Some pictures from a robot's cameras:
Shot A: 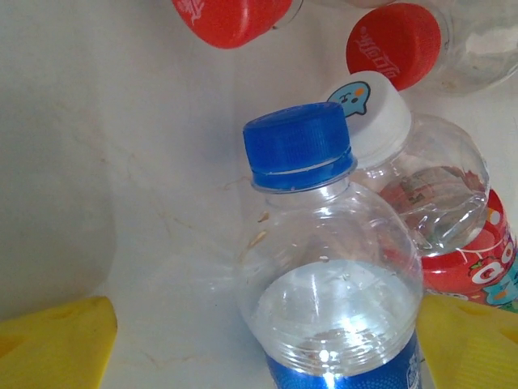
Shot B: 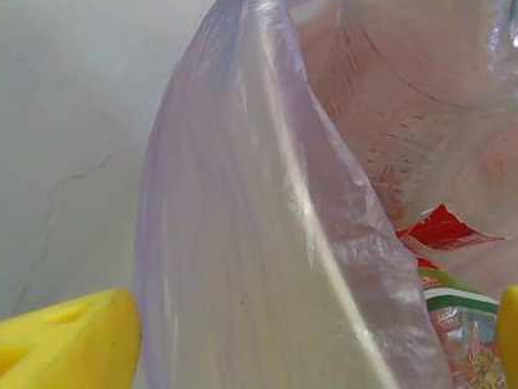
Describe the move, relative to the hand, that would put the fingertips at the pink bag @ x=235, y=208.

left by 1.6 cm, up by 1.7 cm, forward by 1.0 cm

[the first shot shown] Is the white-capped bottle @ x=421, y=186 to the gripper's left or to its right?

right

